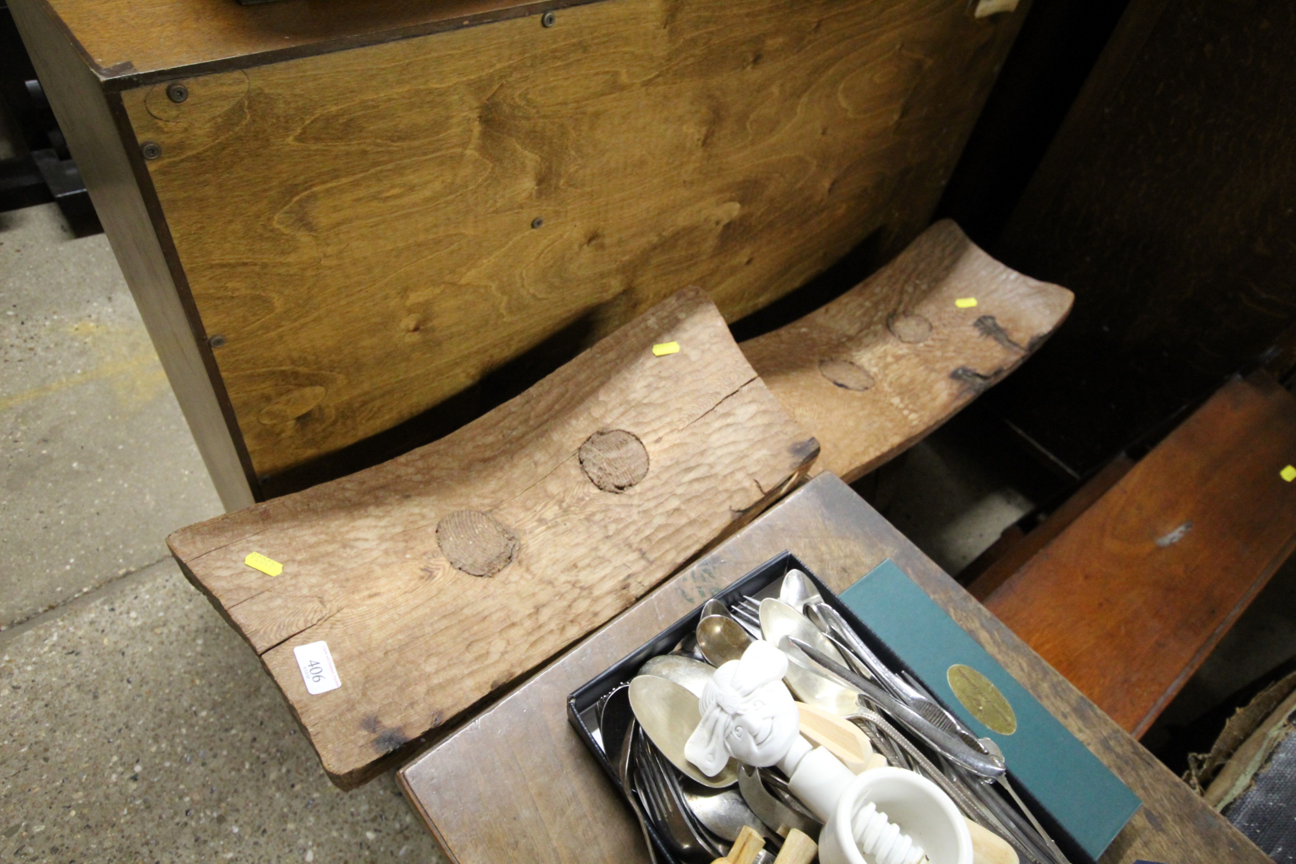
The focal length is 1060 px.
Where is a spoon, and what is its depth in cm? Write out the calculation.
Location: (673, 724)
Edge pixels: (636, 676), (721, 788)
Apparent size = √((721 - 636)² + (788 - 676)²) = 141 px
True size ≈ 7.8 cm
Distance = focal length × true size / apparent size = 1060 × 7.8 / 141 = 58.6 cm
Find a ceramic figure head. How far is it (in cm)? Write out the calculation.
Location: (745, 713)
Edge pixels: (709, 776), (779, 650)
Apparent size = √((779 - 709)² + (776 - 650)²) = 144 px
True size ≈ 7.3 cm
Distance = focal length × true size / apparent size = 1060 × 7.3 / 144 = 53.7 cm
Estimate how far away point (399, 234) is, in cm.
78.5
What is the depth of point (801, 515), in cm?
76.7
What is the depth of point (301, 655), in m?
0.724
